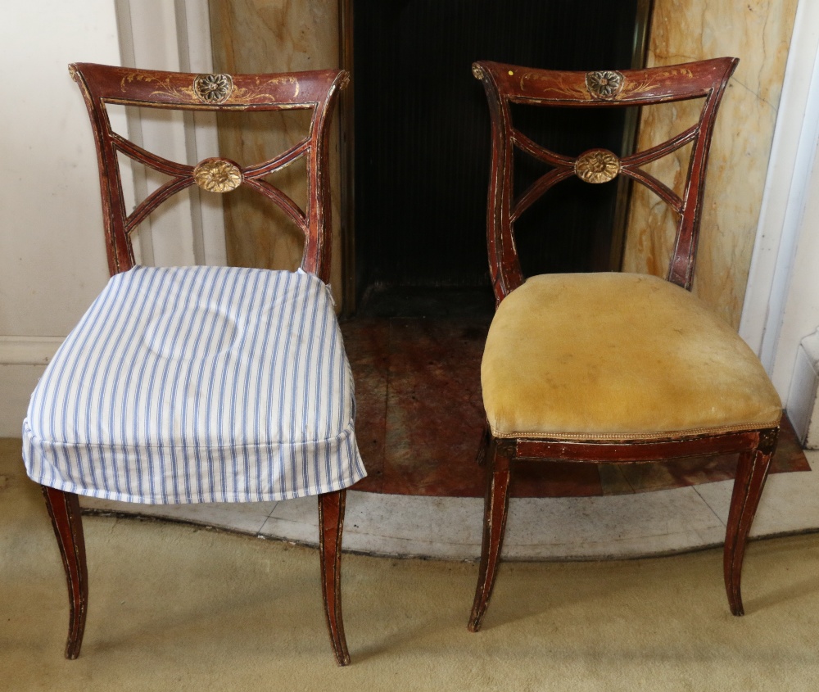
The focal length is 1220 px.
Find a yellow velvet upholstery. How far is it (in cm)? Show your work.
Position in the image: (618, 364)
Opposite edges: (486, 349), (771, 383)
Size in the image = sqrt((771 - 486)^2 + (383 - 349)^2) = 287 px
Physical size ≈ 44.0 cm
Distance from the camera = focal length * physical size / size in the image = 1220 * 44.0 / 287 = 187.0 cm
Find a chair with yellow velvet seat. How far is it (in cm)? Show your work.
Position in the image: (613, 323)
Opposite edges: (584, 74), (735, 614)
Size in the image = sqrt((735 - 584)^2 + (614 - 74)^2) = 561 px
Physical size ≈ 88.8 cm
Distance from the camera = focal length * physical size / size in the image = 1220 * 88.8 / 561 = 193.1 cm
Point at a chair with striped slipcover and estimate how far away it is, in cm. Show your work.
Position in the image: (199, 346)
Opposite edges: (72, 658), (223, 76)
Size in the image = sqrt((223 - 72)^2 + (658 - 76)^2) = 601 px
Physical size ≈ 89.0 cm
Distance from the camera = focal length * physical size / size in the image = 1220 * 89.0 / 601 = 180.7 cm
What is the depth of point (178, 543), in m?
2.246
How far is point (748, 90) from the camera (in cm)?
252.2
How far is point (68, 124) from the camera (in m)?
2.338
